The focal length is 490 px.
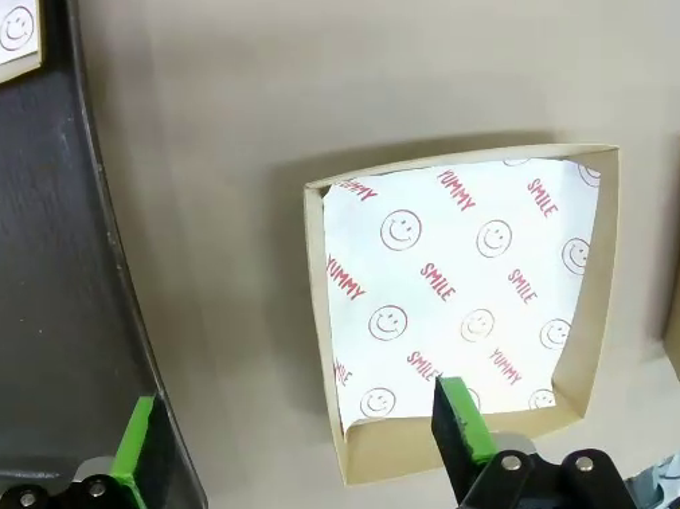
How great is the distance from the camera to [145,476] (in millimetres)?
98

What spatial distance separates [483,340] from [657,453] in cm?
22.9

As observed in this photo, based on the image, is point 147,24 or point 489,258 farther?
point 489,258

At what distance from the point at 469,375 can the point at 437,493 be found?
8.8cm

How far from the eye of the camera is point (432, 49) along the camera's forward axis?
17.8 cm

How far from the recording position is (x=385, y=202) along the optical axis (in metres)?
0.196

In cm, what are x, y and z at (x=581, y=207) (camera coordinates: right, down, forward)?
(11.1, -2.1, 20.3)

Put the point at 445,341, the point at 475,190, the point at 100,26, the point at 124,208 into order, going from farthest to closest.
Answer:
the point at 445,341 > the point at 475,190 > the point at 124,208 > the point at 100,26

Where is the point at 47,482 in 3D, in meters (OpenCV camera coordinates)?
(-0.163, 0.131, 0.218)

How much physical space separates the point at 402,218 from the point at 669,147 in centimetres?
15.6

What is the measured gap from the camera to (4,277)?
0.578ft

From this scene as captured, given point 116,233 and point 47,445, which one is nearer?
point 116,233

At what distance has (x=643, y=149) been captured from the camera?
20.9cm

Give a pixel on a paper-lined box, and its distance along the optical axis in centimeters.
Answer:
(602, 298), 20.6 centimeters

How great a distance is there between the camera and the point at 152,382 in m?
0.205

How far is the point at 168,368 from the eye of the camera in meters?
0.207

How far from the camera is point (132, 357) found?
0.199 m

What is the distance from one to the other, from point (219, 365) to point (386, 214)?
0.100 meters

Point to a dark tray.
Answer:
[0, 313]
